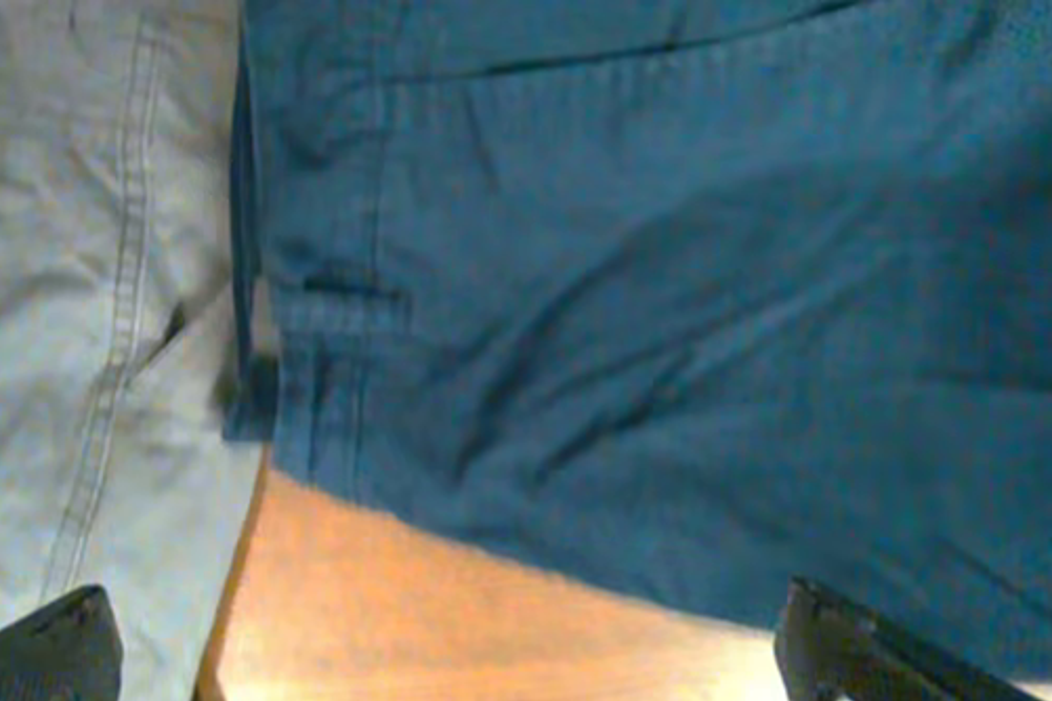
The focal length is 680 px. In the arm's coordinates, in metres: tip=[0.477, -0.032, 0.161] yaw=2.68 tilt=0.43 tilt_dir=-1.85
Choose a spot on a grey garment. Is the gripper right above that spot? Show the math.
Grey garment: pixel (11, 471)
Where the gripper would land: (487, 453)
Gap right in the image ≈ -0.170 m
Gap up in the image ≈ -0.005 m
Image right, in the arm's axes = (cos(yaw), sin(yaw)) = (cos(2.68), sin(2.68)) = (-0.895, 0.445)
Image up, in the arm's axes = (-sin(yaw), cos(yaw)) = (-0.445, -0.895)
Move = gap right × image right + gap up × image up = -0.170 × (-0.895, 0.445) + (-0.005) × (-0.445, -0.895) = (0.154, -0.071) m
Target = tip + move = (0.477, -0.032) + (0.154, -0.071) = (0.631, -0.103) m
Distance to move = √(0.154² + (-0.071)²) = 0.170 m
Lined up (within 0.02 m)? 0.170 ≥ 0.02, so no
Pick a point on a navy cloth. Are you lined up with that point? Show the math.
Navy cloth: pixel (687, 248)
Where the gripper would land: (487, 453)
Gap right in the image ≈ 0.074 m
Gap up in the image ≈ 0.079 m
Image right, in the arm's axes = (cos(yaw), sin(yaw)) = (cos(2.68), sin(2.68)) = (-0.895, 0.445)
Image up, in the arm's axes = (-sin(yaw), cos(yaw)) = (-0.445, -0.895)
Move = gap right × image right + gap up × image up = 0.074 × (-0.895, 0.445) + 0.079 × (-0.445, -0.895) = (-0.101, -0.038) m
Target = tip + move = (0.477, -0.032) + (-0.101, -0.038) = (0.376, -0.070) m
Distance to move = √((-0.101)² + (-0.038)²) = 0.108 m
Lined up (within 0.02 m)? 0.108 ≥ 0.02, so no
